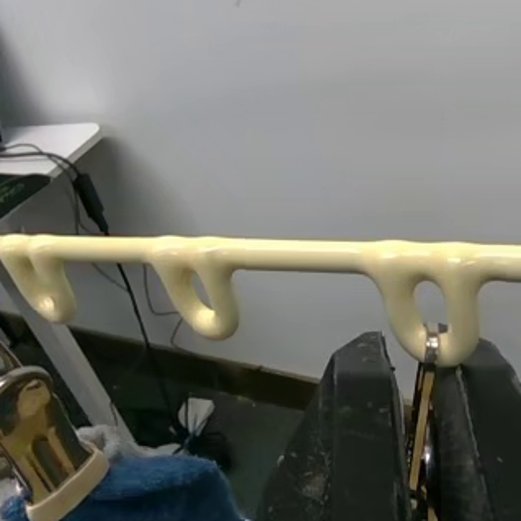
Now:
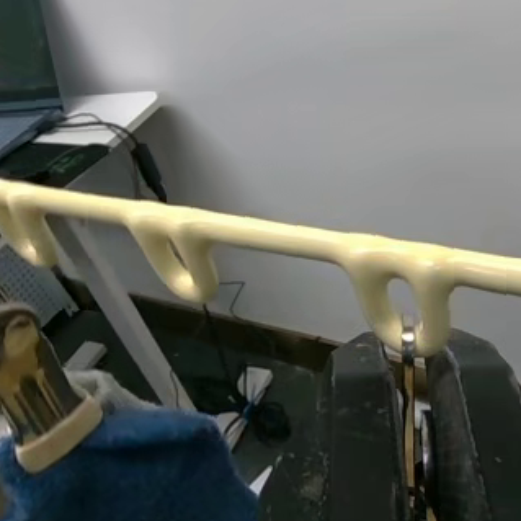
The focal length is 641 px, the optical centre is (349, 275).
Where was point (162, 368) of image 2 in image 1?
[101, 401]
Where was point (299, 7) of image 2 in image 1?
[242, 44]
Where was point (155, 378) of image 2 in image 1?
[94, 411]
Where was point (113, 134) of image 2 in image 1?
[54, 164]
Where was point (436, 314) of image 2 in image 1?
moved
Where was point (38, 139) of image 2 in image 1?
out of view
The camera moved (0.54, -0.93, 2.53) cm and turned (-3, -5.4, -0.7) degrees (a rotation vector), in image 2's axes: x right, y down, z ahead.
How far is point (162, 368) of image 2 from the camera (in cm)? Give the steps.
In image 1: (101, 401)
Lens distortion: small
With the camera's turn undone = (101, 401) rotated by (3, 5.4, 0.7) degrees = (169, 361)
Shift in x = 169 - 162 = 7 px, too small to triangulate
Depth: about 110.9 cm
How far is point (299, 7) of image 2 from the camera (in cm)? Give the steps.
In image 1: (242, 44)
Lens distortion: small
With the camera's turn undone = (242, 44) rotated by (3, 5.4, 0.7) degrees = (305, 7)
Shift in x = 305 - 299 = 6 px, too small to triangulate
Depth: about 79.4 cm
